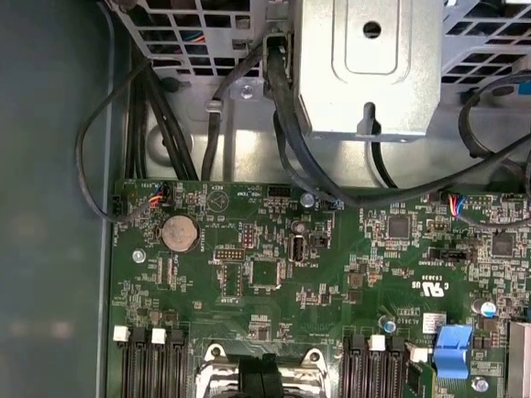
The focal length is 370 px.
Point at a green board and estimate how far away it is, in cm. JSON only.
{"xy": [237, 292], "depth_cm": 20.7}
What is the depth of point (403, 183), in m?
0.216
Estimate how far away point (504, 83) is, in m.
0.190
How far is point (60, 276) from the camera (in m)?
0.160
